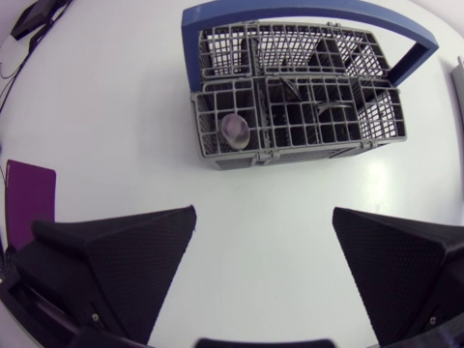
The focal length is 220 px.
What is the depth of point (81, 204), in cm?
26.2
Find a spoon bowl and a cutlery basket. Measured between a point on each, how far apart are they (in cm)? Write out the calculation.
Spoon bowl: pixel (235, 128), depth: about 16.3 cm
Cutlery basket: pixel (293, 106), depth: about 19.8 cm
Difference across the image: about 5.5 cm
Depth difference = 19.8 - 16.3 = 3.5 cm
Straight-line distance = sqrt(difference across the image^2 + depth difference^2) = sqrt(5.5^2 + 3.5^2) = 6.5 cm
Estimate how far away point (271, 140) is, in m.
0.19
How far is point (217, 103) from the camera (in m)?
0.20
